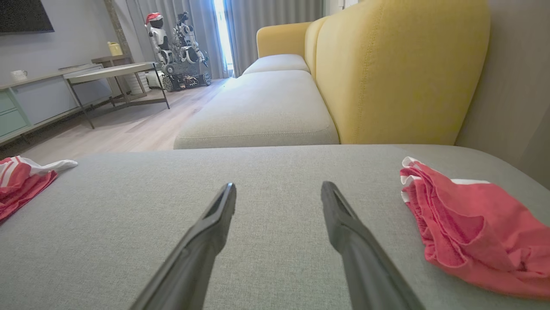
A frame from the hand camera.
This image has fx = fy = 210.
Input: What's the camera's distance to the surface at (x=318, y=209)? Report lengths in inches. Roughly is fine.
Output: around 12 in
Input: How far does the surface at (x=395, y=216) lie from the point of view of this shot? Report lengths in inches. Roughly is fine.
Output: around 11 in
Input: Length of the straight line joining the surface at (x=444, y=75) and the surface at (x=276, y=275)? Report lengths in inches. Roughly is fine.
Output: around 23 in
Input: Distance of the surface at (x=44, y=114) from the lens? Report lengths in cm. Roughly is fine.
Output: around 177 cm
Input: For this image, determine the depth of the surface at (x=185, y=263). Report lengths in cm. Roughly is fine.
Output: around 6 cm
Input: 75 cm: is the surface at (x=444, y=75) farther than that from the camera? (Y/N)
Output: N
